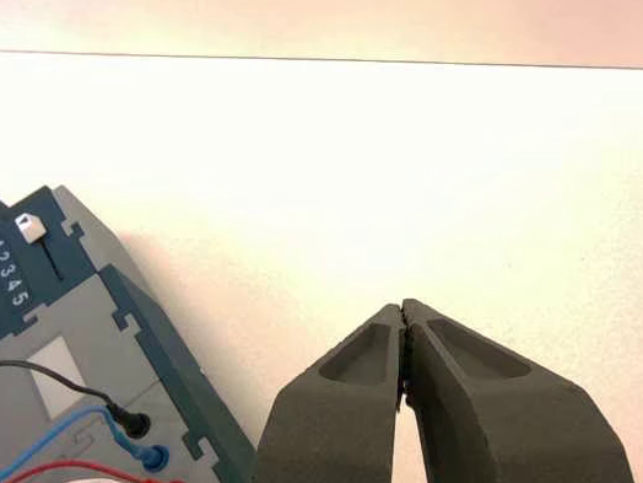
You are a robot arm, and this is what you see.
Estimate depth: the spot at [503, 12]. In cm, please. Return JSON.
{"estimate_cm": 45.7}
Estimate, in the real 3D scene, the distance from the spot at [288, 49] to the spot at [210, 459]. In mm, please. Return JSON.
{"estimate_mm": 436}
